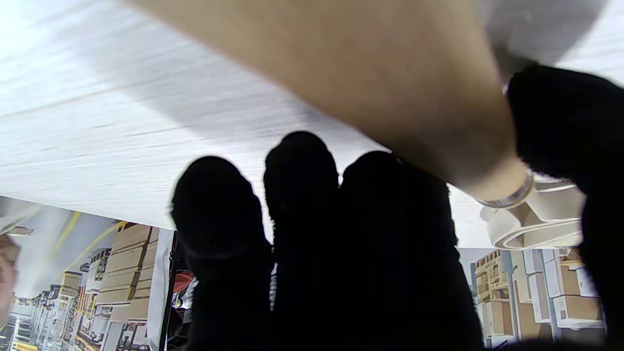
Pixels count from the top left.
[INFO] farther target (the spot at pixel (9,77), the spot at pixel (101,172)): the spot at pixel (101,172)
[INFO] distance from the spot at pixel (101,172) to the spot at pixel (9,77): 11.6 cm
